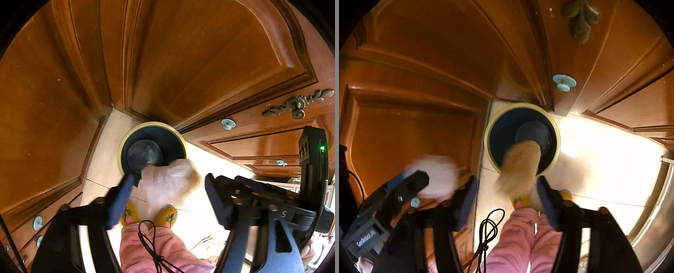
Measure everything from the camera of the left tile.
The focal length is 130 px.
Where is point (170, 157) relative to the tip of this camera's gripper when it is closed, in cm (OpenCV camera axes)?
(1.9, 3.0, 42.9)

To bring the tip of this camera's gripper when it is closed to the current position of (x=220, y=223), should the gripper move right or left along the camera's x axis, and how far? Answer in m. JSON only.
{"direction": "right", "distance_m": 0.040}

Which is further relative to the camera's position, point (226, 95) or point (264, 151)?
point (264, 151)

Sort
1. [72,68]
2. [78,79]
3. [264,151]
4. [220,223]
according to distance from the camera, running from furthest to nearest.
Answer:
[264,151]
[78,79]
[72,68]
[220,223]

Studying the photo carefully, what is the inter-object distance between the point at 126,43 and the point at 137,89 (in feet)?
0.534

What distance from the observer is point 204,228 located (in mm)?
706

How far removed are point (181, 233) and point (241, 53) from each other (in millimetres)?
865

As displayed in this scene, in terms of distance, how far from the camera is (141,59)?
0.213 meters

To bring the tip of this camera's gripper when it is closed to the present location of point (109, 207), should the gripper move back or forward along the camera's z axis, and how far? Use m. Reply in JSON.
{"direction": "back", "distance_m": 0.060}

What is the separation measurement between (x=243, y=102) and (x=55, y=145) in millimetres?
382

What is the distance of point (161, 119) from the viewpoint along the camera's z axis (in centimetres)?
48.5

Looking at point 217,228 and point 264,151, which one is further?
point 217,228

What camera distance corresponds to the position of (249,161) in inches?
23.52

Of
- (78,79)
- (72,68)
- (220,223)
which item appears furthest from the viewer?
(78,79)

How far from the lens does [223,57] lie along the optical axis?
0.143m

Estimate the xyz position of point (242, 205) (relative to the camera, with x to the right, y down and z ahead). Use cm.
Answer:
(5.5, 4.5, 7.2)

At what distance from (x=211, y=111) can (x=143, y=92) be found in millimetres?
188

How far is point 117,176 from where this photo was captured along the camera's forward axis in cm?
58.1

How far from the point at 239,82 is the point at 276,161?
498 millimetres

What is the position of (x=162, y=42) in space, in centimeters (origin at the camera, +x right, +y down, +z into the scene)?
(-0.6, -15.6, 15.7)

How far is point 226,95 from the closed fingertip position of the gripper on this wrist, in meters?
0.194

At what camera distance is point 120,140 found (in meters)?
0.597

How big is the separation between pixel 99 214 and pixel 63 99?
0.211m

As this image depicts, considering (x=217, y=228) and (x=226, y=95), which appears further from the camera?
(x=217, y=228)

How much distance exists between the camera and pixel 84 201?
507 millimetres

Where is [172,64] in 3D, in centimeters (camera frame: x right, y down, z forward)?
(1.2, -13.9, 20.3)

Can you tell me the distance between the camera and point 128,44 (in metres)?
0.176
